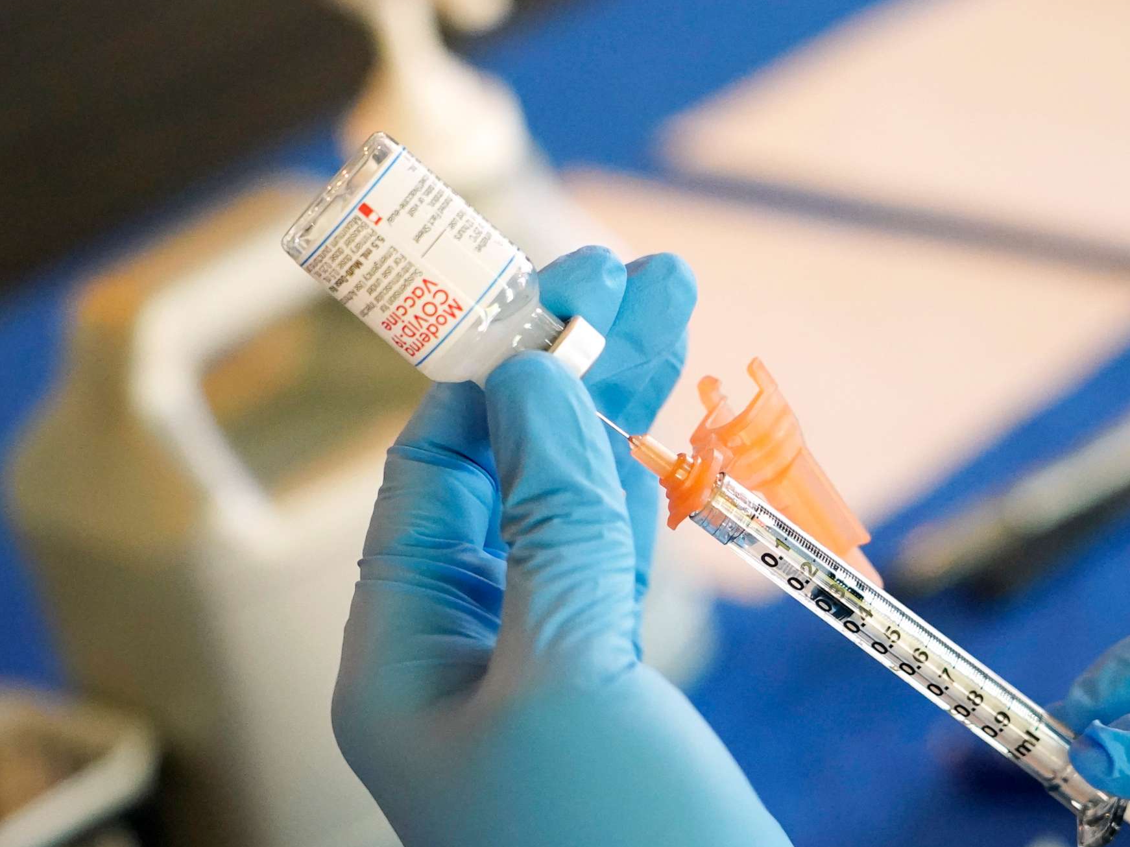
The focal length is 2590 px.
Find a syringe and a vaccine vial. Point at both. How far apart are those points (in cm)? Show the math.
Syringe: pixel (926, 662), depth ≈ 42.4 cm
Vaccine vial: pixel (430, 269), depth ≈ 38.0 cm
Gap in the image plane ≈ 9.6 cm
Depth gap = 42.4 − 38.0 = 4.4 cm
Straight-line distance = √(gap in the image plane² + depth gap²) = √(9.6² + 4.4²) = 10.6 cm
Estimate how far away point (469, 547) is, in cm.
42.5
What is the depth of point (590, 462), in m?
0.399
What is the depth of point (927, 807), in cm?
54.2
